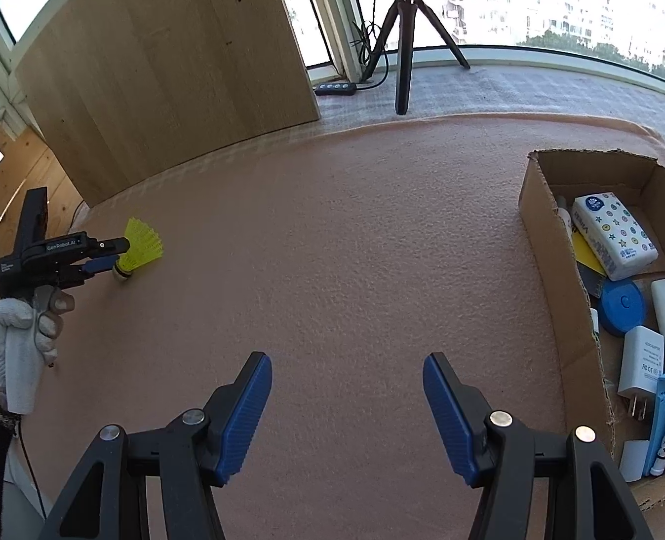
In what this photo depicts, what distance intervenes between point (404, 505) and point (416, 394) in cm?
7.8

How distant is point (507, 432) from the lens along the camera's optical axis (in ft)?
0.204

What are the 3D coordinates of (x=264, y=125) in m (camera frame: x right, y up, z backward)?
(-0.099, 0.210, -0.399)

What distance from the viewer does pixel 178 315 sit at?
28.1cm

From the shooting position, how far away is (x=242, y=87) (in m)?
0.353

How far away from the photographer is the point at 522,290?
0.200 meters

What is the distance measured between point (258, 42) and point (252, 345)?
36.1 cm

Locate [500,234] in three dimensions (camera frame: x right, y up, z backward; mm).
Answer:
(141, 31, -228)

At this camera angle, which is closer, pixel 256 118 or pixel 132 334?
pixel 132 334

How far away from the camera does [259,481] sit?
7.14 inches

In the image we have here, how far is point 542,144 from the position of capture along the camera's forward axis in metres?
0.266

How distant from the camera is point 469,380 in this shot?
181mm

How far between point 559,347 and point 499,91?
0.368 meters

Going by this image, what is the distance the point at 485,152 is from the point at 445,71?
234mm

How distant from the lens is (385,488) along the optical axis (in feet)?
0.523

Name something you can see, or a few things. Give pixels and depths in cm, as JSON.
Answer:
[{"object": "shuttlecock", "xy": [142, 253], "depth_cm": 33.5}, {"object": "tripod", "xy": [407, 36], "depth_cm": 29.1}, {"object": "cardboard box", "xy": [550, 253], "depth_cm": 17.3}, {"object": "power strip", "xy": [335, 89], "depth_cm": 41.5}]

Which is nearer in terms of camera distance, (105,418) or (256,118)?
(105,418)

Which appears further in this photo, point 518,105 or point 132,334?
point 518,105
